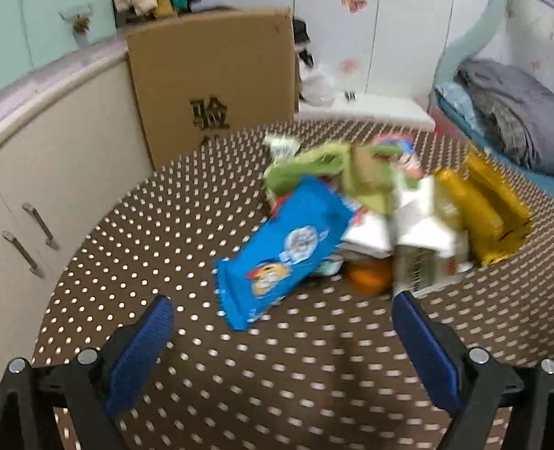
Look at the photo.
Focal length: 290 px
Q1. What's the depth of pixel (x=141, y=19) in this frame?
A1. 74.0 cm.

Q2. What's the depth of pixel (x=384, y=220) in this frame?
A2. 17.8 cm.

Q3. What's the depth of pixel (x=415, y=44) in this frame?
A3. 109.7 cm.

